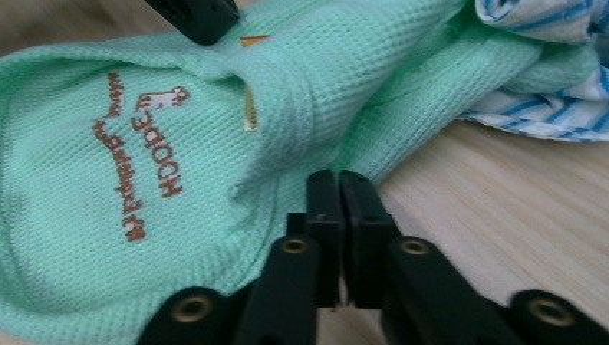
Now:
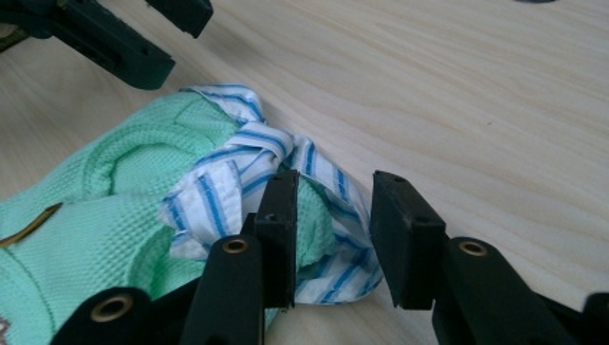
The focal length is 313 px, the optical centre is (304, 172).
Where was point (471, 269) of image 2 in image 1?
on the gripper
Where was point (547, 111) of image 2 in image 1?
out of view
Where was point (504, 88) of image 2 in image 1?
out of view
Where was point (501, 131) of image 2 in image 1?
out of view
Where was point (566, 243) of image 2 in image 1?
out of view
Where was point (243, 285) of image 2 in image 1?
on the gripper
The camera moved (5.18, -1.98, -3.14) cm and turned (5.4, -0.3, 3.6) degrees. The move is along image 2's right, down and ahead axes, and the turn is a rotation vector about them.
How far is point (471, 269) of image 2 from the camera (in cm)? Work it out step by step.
Same point in image 1: it moves with the camera, so can't triangulate
Depth ≈ 6.0 cm
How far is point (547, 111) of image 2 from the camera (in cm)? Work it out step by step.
Same point in image 1: out of view, so can't triangulate
Depth ≈ 16.3 cm
